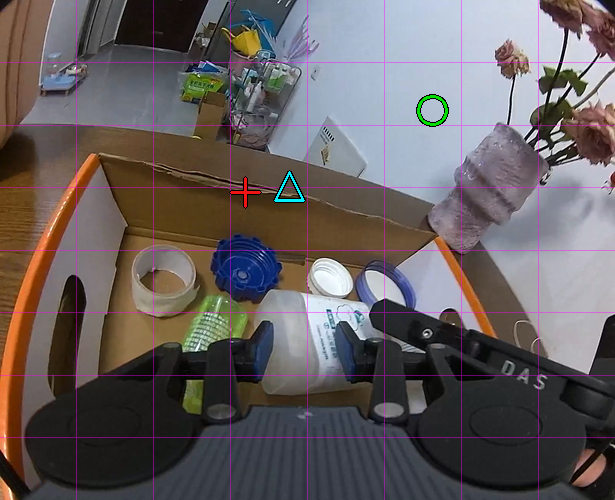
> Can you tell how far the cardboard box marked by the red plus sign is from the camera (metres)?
roughly 0.204 m
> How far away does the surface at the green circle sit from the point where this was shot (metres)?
roughly 0.785 m
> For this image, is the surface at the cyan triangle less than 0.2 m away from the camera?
nope
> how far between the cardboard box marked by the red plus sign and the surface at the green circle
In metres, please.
roughly 0.850 m
